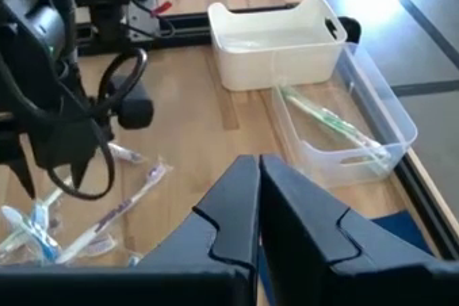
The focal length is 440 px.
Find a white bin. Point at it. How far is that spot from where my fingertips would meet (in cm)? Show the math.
Where the fingertips would meet: pixel (266, 177), depth: about 10.9 cm
White bin: pixel (299, 31), depth: about 74.6 cm
Ahead = object depth - fingertip depth = 74.6 - 10.9 = 63.7 cm
Right of the fingertips: about 11.8 cm
Down from the fingertips: about -13.7 cm
Distance = sqrt(ahead^2 + right^2 + down^2) = sqrt(63.7^2 + 11.8^2 + (-13.7)^2) = 66.2 cm
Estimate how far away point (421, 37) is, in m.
2.241
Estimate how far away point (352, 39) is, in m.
0.754
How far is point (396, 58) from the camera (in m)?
2.103
